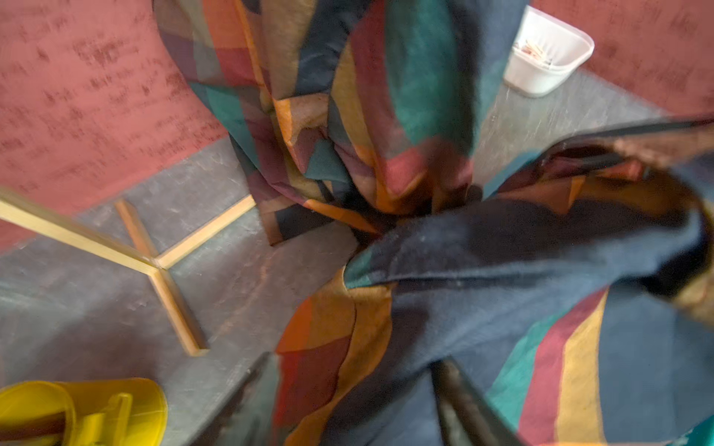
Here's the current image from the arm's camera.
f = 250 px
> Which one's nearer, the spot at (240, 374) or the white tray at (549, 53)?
spot at (240, 374)
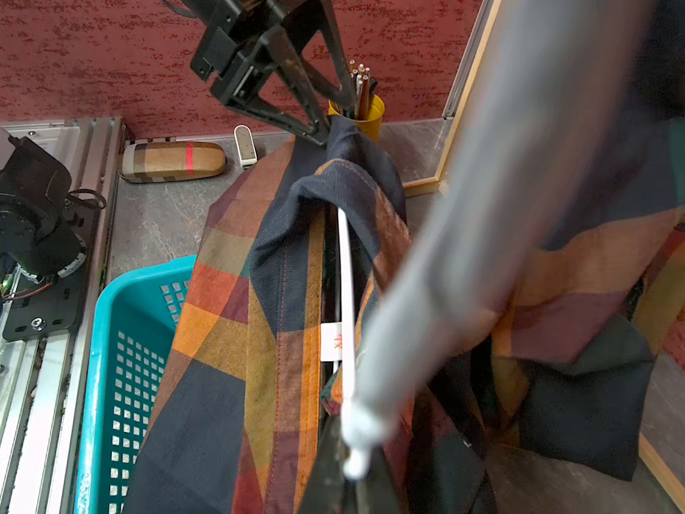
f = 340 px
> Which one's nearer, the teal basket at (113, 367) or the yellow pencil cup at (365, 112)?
teal basket
